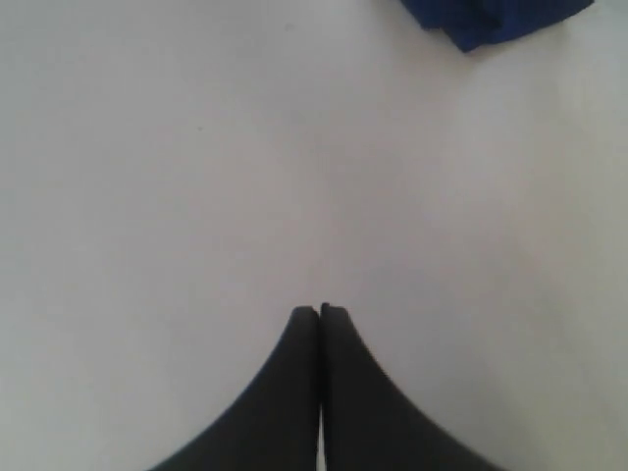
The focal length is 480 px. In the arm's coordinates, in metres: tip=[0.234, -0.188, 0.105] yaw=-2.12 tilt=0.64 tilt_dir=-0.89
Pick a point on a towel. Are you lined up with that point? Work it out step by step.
Towel: at (495, 19)
Where the gripper would land if lowered vertically: (265, 337)
Offset right in the picture ≈ 0.112 m
Offset up in the picture ≈ 0.158 m
Picture right, in the arm's axes = (cos(yaw), sin(yaw)) = (cos(-2.12), sin(-2.12)) = (-0.522, -0.853)
Picture up, in the arm's axes = (-sin(yaw), cos(yaw)) = (0.853, -0.522)
Move = offset right · picture right + offset up · picture up = 0.112 · (-0.522, -0.853) + 0.158 · (0.853, -0.522) = (0.076, -0.178) m
New position = tip + move = (0.234, -0.188) + (0.076, -0.178) = (0.310, -0.366) m
Length of the move = √(0.076² + (-0.178)²) = 0.194 m
Lined up (within 0.02 m)? 0.194 ≥ 0.02, so no
